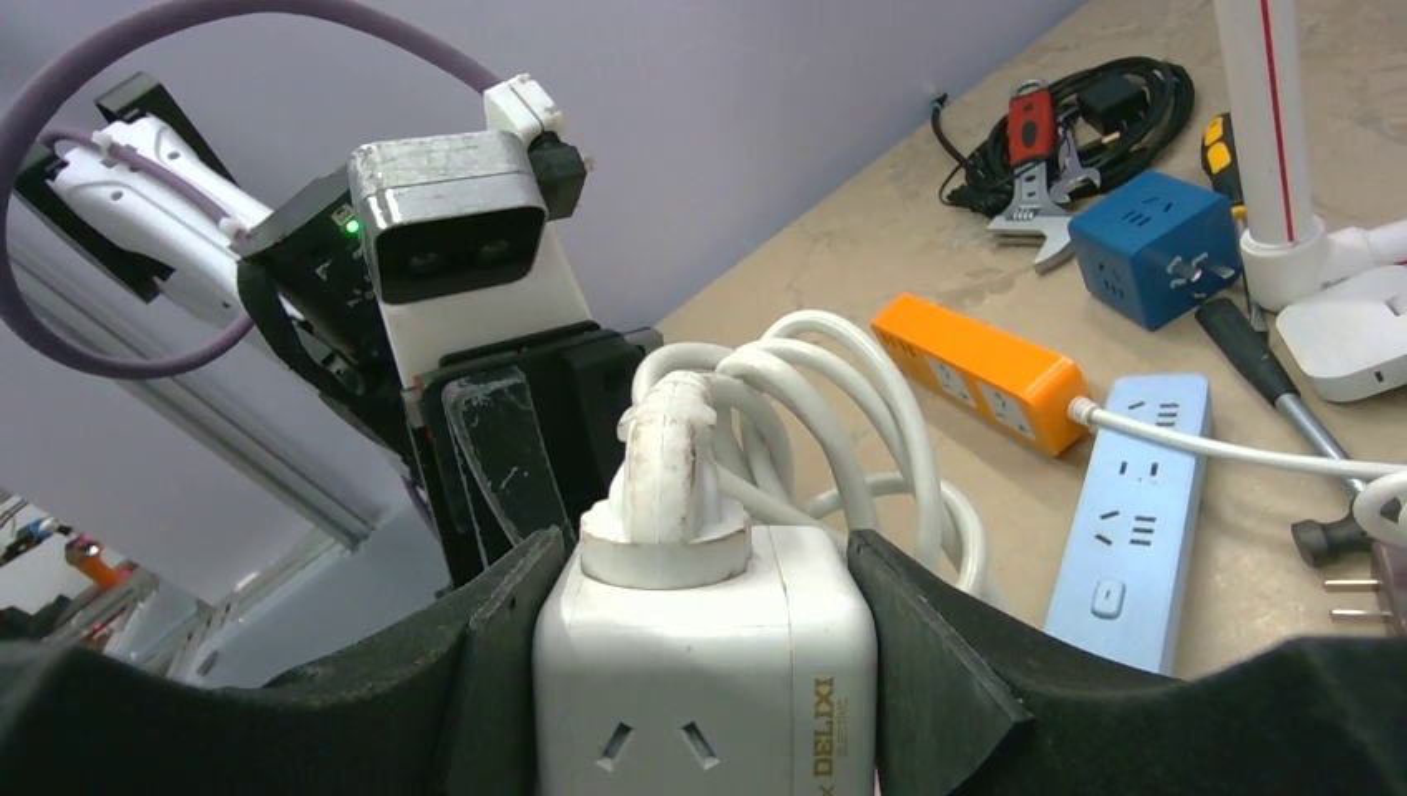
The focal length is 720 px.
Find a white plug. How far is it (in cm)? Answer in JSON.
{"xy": [705, 647], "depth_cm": 10.9}
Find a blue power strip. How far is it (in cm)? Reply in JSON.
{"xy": [1115, 604], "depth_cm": 29.4}
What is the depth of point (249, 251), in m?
0.231
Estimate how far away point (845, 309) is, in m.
0.601
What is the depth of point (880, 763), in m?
0.115
